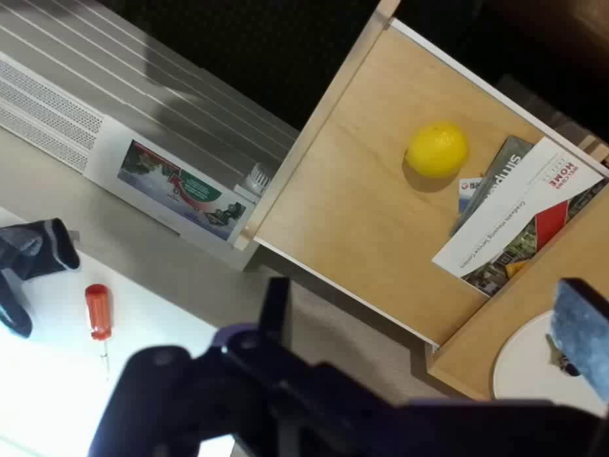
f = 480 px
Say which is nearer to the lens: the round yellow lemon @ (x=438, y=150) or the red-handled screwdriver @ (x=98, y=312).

The round yellow lemon

